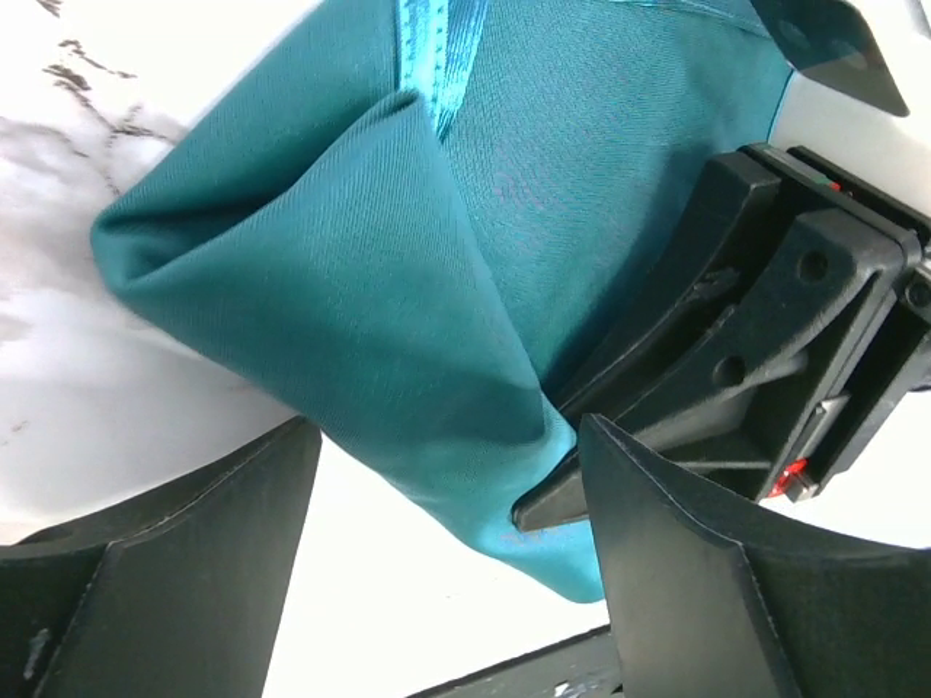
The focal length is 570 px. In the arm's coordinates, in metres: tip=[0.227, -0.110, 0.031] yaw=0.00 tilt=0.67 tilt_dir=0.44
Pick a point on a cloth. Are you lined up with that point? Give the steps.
Cloth: at (405, 253)
Spot straight below the gripper: (439, 422)
Gap right in the picture ≈ -0.005 m
Gap up in the picture ≈ 0.049 m
Picture right, in the arm's axes = (cos(yaw), sin(yaw)) = (cos(0.00), sin(0.00)) = (1.000, 0.000)
Picture up, in the arm's axes = (-sin(yaw), cos(yaw)) = (0.000, 1.000)
Move = gap right × picture right + gap up × picture up = -0.005 × (1.000, 0.000) + 0.049 × (0.000, 1.000) = (-0.005, 0.049) m
Target = tip + move = (0.227, -0.110) + (-0.005, 0.049) = (0.222, -0.061) m
Distance to move = √((-0.005)² + 0.049²) = 0.049 m
Lined up (within 0.02 m)? 0.049 ≥ 0.02, so no
